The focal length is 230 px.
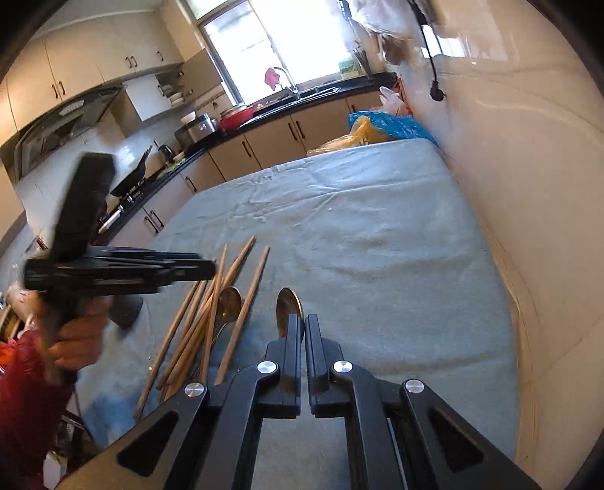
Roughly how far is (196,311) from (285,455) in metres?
0.213

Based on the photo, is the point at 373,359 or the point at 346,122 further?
the point at 346,122

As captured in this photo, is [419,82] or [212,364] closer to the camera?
[212,364]

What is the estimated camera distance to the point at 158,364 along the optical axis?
23.1 centimetres

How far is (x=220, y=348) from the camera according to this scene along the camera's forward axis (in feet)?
0.735

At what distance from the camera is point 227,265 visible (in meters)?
0.328

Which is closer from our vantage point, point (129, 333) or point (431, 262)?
point (431, 262)

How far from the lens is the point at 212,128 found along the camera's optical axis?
58.66 inches

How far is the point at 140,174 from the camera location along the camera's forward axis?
1.200m

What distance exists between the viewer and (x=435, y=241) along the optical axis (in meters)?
0.215

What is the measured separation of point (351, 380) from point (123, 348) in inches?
15.24

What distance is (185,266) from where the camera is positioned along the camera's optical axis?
183mm

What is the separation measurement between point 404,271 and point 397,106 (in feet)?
3.507

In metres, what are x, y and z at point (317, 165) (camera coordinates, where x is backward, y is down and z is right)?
(-0.474, -0.206, 0.042)

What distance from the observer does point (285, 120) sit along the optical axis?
1288mm

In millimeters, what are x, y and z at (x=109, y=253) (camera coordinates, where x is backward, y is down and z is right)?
(-153, -6, -165)

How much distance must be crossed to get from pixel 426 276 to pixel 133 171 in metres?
1.628

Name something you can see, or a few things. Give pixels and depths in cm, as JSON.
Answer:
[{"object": "grey cloth", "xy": [378, 233], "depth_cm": 25.8}, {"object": "dark holder cup", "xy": [126, 308], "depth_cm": 31.2}]
